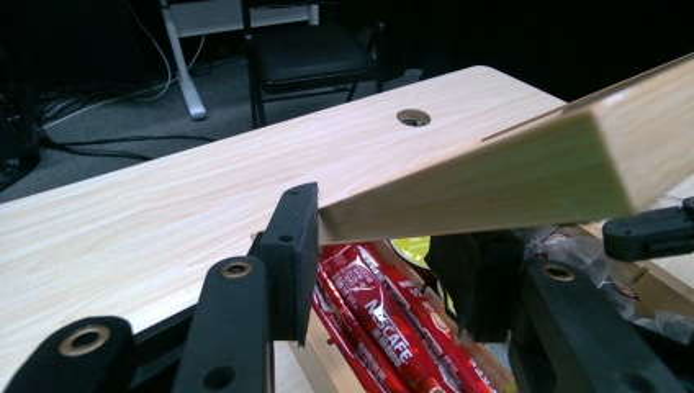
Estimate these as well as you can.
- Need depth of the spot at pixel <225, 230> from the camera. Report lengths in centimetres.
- approx. 34.9 centimetres
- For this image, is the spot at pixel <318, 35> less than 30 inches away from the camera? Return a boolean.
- false
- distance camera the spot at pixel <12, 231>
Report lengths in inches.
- approx. 13.3 inches
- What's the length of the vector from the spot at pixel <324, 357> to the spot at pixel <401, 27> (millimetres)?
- approx. 1815 millimetres
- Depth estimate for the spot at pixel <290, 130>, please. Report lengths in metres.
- approx. 0.483 metres
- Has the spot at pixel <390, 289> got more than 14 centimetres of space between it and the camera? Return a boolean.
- true
